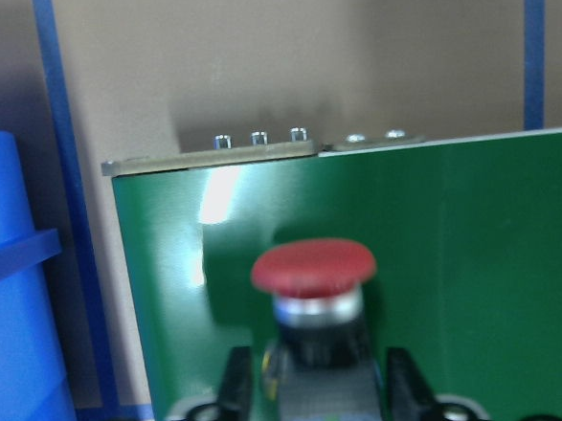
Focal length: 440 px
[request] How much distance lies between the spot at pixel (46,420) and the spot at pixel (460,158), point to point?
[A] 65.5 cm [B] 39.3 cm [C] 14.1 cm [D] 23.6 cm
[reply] [D] 23.6 cm
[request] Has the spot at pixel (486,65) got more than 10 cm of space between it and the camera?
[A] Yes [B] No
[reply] [A] Yes
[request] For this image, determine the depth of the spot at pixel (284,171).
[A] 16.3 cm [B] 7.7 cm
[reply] [A] 16.3 cm
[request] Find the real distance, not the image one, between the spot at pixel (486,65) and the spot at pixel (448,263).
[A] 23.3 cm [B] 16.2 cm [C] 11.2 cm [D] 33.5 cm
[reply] [C] 11.2 cm
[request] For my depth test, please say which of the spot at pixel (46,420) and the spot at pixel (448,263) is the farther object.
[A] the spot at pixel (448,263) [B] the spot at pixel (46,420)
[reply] [B] the spot at pixel (46,420)
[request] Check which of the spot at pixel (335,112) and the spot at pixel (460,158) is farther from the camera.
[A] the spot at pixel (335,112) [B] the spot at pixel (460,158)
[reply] [A] the spot at pixel (335,112)
